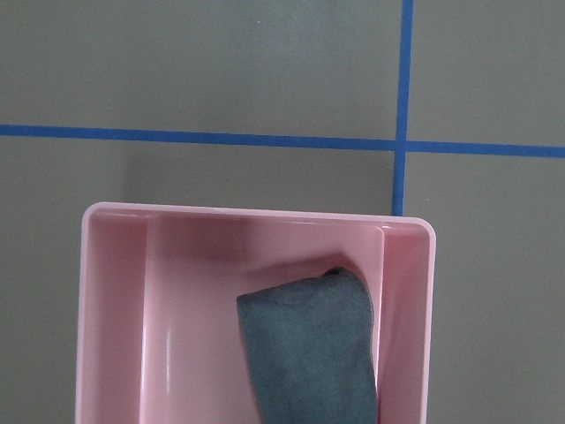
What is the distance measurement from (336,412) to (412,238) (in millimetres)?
173

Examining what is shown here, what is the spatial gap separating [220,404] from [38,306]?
0.652 ft

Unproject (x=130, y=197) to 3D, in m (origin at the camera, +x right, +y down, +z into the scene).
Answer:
(-0.146, -0.013, 0.390)

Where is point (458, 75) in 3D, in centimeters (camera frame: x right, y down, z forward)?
(16.4, -12.7, 38.3)

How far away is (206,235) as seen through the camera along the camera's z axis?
15.22 inches

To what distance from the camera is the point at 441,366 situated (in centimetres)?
38.9

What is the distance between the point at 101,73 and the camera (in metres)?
0.388

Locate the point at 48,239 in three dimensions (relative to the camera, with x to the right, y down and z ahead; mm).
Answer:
(-226, 28, 391)

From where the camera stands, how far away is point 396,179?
386 millimetres

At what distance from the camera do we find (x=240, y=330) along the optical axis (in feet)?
1.275

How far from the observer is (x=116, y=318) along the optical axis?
333 millimetres

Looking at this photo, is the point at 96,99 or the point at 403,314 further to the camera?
the point at 96,99

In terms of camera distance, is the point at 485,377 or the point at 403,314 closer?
the point at 403,314

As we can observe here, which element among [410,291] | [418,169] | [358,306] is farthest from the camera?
[418,169]

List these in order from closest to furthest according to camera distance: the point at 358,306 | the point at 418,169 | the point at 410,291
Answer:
the point at 410,291
the point at 358,306
the point at 418,169

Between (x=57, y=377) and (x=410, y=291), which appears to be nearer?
(x=410, y=291)

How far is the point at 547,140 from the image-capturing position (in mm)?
383

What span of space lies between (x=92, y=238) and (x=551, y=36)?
43.8 centimetres

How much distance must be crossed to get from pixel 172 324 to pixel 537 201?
1.193 ft

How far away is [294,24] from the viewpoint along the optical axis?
1.262 feet

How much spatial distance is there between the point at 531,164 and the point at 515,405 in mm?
230

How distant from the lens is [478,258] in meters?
0.386

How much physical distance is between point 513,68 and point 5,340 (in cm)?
55.0
